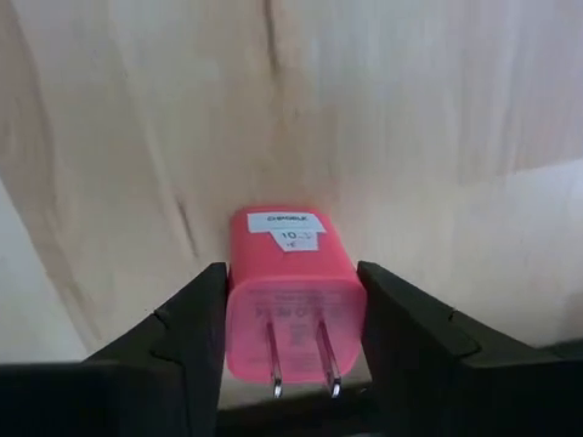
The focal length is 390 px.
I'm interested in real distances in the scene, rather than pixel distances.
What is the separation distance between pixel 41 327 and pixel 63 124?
0.08m

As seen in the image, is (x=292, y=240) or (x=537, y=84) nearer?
(x=292, y=240)

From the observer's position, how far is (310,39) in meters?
0.11

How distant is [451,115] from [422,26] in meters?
0.03

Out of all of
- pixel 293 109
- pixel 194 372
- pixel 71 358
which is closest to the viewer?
pixel 194 372

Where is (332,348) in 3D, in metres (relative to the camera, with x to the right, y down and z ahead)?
(0.009, 0.031, 0.094)

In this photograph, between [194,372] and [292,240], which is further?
[292,240]

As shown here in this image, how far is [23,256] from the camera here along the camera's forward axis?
0.13 metres

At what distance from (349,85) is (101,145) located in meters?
0.07

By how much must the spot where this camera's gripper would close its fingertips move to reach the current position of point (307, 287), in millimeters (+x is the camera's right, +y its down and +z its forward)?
(1, -3, -21)

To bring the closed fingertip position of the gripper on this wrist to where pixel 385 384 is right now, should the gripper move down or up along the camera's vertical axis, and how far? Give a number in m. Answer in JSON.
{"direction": "down", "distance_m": 0.017}

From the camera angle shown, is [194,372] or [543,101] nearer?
[194,372]

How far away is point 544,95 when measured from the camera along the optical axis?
126 mm

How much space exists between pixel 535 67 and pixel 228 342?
11.7 centimetres

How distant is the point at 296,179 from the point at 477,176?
62mm

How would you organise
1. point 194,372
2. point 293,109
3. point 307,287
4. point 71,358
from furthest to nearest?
point 71,358, point 293,109, point 307,287, point 194,372

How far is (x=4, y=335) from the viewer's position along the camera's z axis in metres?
0.14

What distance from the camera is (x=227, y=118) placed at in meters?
0.11

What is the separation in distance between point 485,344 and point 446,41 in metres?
0.09

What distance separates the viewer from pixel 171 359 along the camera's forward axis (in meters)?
0.06

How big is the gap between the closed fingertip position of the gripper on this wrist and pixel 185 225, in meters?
0.04

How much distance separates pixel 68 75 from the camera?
10.2 centimetres

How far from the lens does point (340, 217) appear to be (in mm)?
135

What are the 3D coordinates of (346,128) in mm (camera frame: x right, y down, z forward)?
(16, -27, 121)

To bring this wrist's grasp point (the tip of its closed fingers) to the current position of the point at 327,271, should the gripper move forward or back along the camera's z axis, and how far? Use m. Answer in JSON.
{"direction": "back", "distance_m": 0.018}

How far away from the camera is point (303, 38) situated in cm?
10.6

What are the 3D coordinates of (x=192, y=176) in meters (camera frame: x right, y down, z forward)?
(-0.031, -0.013, 0.120)
